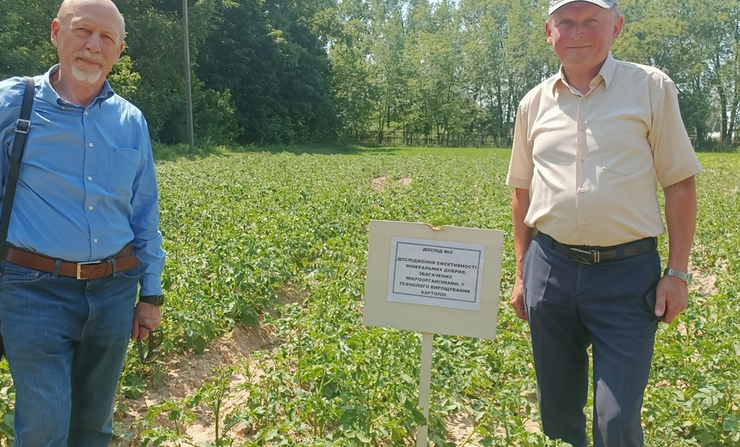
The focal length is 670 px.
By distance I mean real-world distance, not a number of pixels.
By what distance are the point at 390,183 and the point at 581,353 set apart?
14.3 meters

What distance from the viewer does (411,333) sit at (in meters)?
4.34

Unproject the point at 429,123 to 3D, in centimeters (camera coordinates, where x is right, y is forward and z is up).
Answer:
(583, 6594, 991)

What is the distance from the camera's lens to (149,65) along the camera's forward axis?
1304 inches

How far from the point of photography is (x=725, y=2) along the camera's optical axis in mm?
65273

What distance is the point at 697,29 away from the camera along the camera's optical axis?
63.8 m

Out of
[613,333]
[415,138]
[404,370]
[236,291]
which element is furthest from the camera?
[415,138]

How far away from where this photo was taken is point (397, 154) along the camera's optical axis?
36.3m

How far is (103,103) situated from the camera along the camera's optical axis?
2686 mm

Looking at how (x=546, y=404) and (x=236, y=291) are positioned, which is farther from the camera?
(x=236, y=291)

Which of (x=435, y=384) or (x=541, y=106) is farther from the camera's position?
(x=435, y=384)

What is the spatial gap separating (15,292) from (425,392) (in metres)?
1.76

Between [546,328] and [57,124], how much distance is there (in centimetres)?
218

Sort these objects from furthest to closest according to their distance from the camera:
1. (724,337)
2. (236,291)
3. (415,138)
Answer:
(415,138), (236,291), (724,337)

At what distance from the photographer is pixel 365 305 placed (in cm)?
311

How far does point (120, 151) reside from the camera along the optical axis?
2.68 metres

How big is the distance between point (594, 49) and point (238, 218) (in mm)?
6809

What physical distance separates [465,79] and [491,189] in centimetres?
5423

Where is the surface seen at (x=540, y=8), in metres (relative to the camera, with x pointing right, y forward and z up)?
(19.12, 75.22, 24.14)

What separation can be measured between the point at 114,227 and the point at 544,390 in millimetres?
1980

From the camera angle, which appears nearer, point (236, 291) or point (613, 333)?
point (613, 333)

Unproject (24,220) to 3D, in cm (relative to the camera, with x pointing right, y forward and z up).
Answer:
(-127, 245, 1)

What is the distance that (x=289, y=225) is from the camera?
850 cm
